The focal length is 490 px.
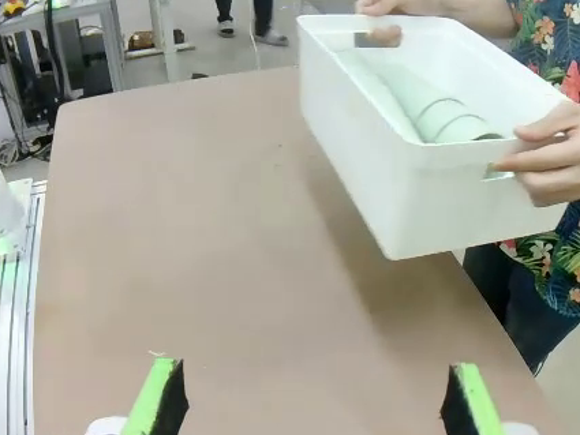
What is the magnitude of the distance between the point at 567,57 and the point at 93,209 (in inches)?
29.16

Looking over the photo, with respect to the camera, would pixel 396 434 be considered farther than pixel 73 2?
No

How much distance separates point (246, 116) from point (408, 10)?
0.415 metres

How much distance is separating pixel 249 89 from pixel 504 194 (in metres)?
0.715

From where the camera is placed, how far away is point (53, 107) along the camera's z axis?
2.354 meters

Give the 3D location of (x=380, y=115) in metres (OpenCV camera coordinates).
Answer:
(0.085, -0.096, 0.451)

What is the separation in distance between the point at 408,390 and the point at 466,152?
0.293 m

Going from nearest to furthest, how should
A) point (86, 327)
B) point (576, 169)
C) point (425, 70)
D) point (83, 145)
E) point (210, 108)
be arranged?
point (576, 169)
point (86, 327)
point (425, 70)
point (83, 145)
point (210, 108)

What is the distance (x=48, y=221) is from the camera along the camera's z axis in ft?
2.437

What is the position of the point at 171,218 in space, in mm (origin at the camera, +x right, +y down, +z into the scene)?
(-185, 2, 754)

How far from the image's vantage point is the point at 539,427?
49.8 cm

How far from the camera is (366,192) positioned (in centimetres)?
52.2

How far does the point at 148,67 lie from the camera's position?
9.931 ft

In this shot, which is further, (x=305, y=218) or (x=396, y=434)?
(x=305, y=218)

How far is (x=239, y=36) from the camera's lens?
348.2cm

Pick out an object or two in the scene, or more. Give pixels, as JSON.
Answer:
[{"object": "cups", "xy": [434, 109]}, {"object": "basket", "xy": [421, 150]}]

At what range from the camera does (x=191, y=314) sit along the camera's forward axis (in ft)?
2.043

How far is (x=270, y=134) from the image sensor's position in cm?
92.4
